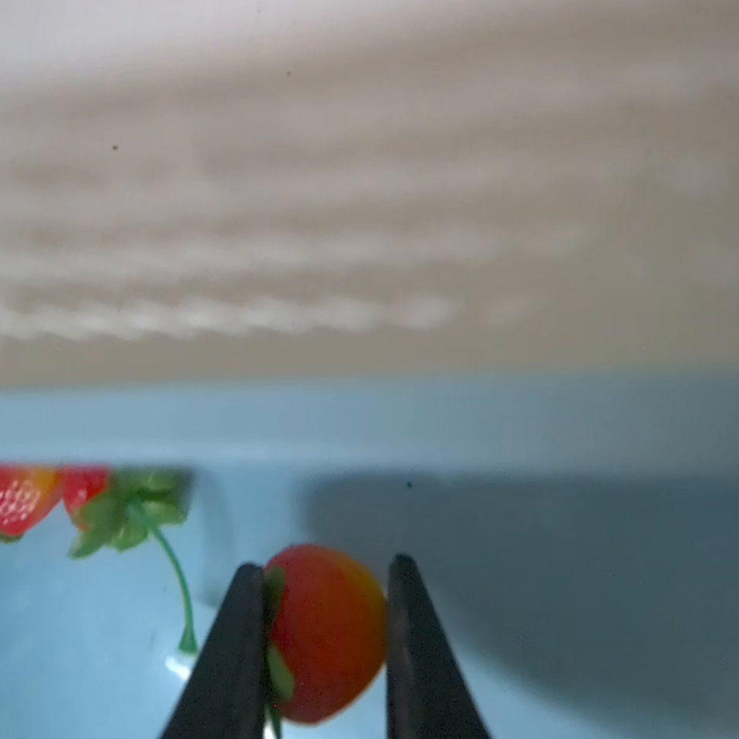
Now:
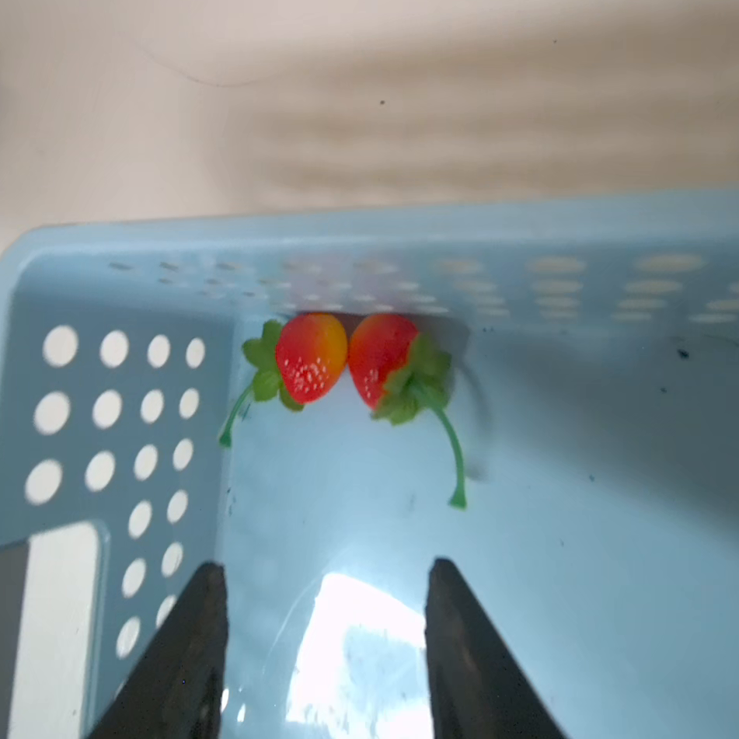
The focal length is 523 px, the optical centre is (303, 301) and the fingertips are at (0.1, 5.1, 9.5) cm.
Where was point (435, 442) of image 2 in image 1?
[164, 571]
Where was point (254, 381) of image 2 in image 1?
out of view
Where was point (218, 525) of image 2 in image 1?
out of view
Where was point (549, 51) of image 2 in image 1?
[289, 79]
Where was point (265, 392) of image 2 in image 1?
out of view
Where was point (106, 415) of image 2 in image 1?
out of view
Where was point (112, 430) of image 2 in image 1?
out of view
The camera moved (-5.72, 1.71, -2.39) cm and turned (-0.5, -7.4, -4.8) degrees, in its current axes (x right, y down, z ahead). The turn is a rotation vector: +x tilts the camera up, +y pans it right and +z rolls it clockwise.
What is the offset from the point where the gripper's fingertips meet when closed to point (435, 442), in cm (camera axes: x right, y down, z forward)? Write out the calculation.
In image 1: (164, 571)
Lens distortion: small
Corrected for the turn = (164, 571) rotated by (0.5, 7.4, 4.8) degrees = (214, 548)
Disparity in x = 214 − 435 = -221 px
Pixels from centre = 214 − 303 = -89 px
Depth = (focal length × move right − pixels from centre × move ahead) / disparity = (523 × (-5.72) − (-89) × (-2.39)) / (-221) = (-2991.56 − 212.71) / (-221) = -3204.27 / (-221) = 14.5 cm
Right of the camera ≈ 3.7 cm
Down from the camera ≈ 3.6 cm
From the fingertips = (right, down, depth) − fingertips = (3.7, 3.6, 14.5) − (0.1, 5.1, 9.5) = (3.6, -1.5, 5.0) cm
Is that point where the fingertips would close? no
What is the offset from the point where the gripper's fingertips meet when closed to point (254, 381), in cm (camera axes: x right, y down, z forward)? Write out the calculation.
In image 1: out of view, so can't triangulate
Estimated depth ≈ 16.4 cm
Right of the camera ≈ -1.5 cm
Down from the camera ≈ 2.3 cm
From the fingertips = (right, down, depth) − fingertips = (-1.5, 2.3, 16.4) − (0.1, 5.1, 9.5) = (-1.6, -2.8, 6.9) cm
Is that point where the fingertips would close? no
